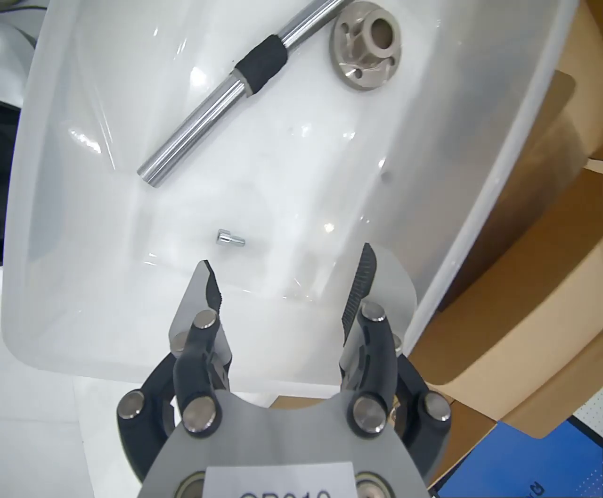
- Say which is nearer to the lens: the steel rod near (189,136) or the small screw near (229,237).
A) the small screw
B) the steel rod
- B)
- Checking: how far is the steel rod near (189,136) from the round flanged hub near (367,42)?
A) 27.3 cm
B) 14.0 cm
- B)
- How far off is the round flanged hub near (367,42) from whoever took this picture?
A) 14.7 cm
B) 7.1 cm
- A)
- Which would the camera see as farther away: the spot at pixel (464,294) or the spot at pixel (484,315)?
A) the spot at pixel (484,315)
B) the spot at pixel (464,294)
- B)
